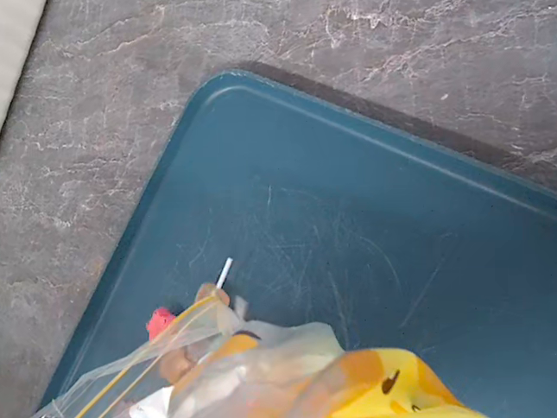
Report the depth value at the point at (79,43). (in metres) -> 0.493
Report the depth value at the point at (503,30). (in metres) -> 0.339
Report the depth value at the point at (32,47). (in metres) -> 0.522
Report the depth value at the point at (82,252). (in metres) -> 0.436
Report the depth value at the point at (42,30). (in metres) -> 0.522
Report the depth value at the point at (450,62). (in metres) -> 0.347
